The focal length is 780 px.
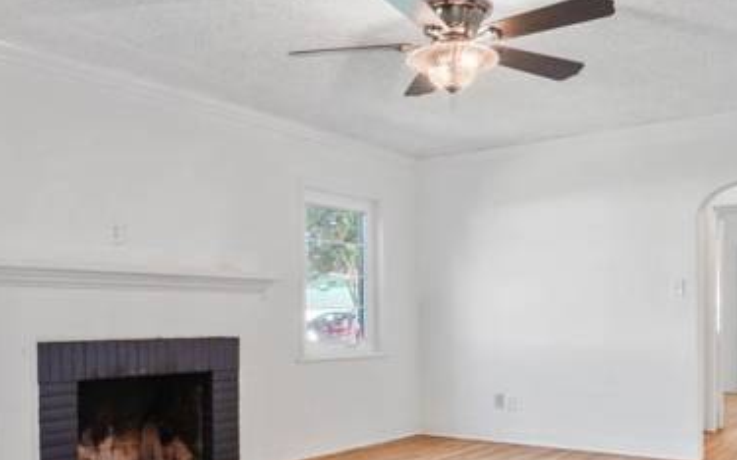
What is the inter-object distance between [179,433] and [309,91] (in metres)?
2.44

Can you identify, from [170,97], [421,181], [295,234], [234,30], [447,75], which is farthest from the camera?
[421,181]

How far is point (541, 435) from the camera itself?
255 inches

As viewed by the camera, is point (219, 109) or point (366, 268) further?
point (366, 268)

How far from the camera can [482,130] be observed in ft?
20.8

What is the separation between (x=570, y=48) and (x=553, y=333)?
2.81 metres

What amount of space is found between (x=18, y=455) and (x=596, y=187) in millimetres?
4718

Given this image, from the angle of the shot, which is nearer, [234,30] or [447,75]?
[447,75]

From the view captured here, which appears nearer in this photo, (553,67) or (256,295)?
(553,67)

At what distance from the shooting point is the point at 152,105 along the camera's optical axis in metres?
5.06

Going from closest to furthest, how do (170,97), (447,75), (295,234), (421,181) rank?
(447,75) → (170,97) → (295,234) → (421,181)

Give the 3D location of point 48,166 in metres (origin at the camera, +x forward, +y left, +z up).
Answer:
(4.43, 1.83, 0.36)

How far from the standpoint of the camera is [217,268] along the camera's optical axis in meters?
5.04

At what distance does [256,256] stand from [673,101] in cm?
309

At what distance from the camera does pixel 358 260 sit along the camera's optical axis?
6874 mm

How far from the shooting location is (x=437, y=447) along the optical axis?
641cm

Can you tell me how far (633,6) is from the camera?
392cm

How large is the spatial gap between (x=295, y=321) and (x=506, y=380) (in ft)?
6.64

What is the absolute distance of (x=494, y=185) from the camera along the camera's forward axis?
274 inches

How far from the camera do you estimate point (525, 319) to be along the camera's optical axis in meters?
6.70

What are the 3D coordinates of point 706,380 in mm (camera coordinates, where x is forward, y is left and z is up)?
(7320, -3167, -1426)

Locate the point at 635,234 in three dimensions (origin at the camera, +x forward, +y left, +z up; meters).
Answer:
(6.21, -2.08, -0.06)

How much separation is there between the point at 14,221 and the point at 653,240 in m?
4.56
